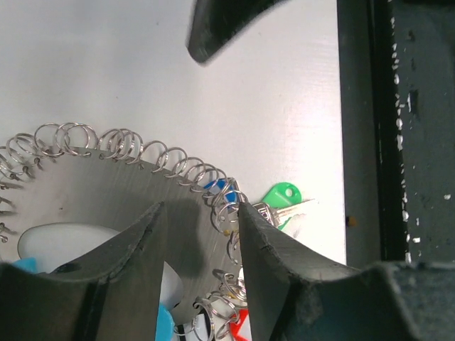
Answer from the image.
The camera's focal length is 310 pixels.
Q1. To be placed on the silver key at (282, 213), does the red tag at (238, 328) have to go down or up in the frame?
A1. up

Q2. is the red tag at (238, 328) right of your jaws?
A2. Yes

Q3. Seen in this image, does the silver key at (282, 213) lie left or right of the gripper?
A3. right

